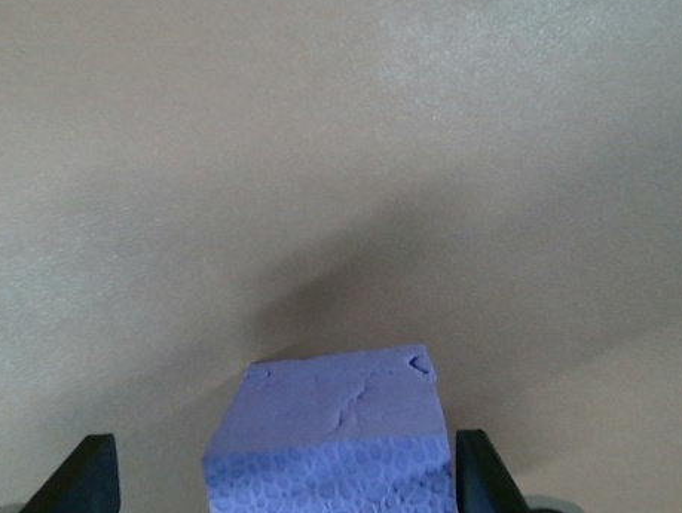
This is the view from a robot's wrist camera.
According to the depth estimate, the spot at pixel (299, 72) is 17.4 cm from the camera.
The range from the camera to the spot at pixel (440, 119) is 17.6 cm.
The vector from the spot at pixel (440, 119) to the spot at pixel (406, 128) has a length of 1.1 cm.
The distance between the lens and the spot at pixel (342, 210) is 18.3 cm.
